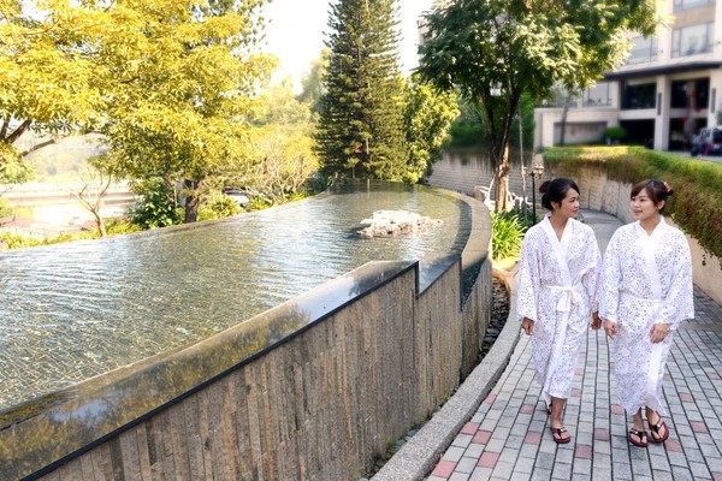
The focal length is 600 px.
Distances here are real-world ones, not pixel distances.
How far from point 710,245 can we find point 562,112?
28640 millimetres

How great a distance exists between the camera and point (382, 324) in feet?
10.8

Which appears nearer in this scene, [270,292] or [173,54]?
[270,292]

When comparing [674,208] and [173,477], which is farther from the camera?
[674,208]

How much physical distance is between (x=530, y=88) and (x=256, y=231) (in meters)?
10.5

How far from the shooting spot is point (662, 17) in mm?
17453

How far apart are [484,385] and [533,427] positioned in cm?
58

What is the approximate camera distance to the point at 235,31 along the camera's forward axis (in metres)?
18.1

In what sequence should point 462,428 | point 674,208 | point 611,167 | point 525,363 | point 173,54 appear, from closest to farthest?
point 462,428
point 525,363
point 674,208
point 173,54
point 611,167

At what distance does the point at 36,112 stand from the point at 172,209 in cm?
1282

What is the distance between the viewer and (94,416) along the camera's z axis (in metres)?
1.65

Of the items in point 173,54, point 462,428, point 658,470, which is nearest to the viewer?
point 658,470

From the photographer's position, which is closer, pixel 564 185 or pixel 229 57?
pixel 564 185

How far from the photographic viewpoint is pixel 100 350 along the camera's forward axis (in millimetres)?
4535

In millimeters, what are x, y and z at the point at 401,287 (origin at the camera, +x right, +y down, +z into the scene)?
(235, 277, 3498)

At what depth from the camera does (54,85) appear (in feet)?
27.7

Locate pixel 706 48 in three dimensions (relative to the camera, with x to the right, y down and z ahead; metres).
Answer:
(17.70, -9.82, 30.66)

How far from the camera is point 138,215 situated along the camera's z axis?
20797mm

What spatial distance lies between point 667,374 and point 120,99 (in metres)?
10.0

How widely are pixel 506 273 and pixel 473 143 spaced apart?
28868mm

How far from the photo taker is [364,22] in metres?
27.3

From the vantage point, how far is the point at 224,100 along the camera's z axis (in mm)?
15602

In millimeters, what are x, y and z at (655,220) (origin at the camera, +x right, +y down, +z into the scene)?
(1694, -114, 3451)
